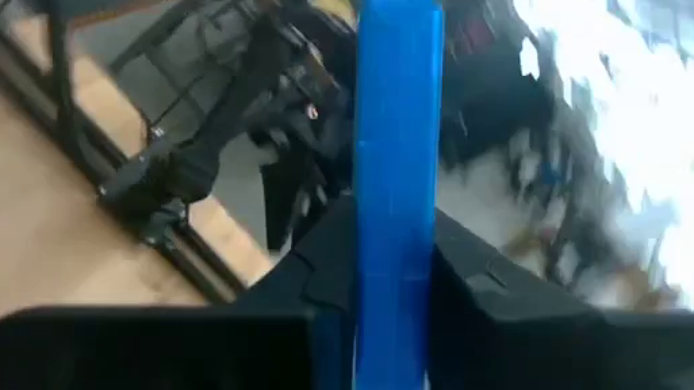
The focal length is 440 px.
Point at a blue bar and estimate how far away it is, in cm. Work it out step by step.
Location: (402, 25)
Opposite edges: (355, 191), (435, 194)
Size in pixels = √((435 - 355)² + (194 - 191)²) = 80 px
Real size ≈ 1.4 cm
Distance = focal length × real size / size in pixels = 440 × 1.4 / 80 = 7.7 cm
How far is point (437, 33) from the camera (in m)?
0.078
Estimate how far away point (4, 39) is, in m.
0.640
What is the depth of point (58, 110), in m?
0.659
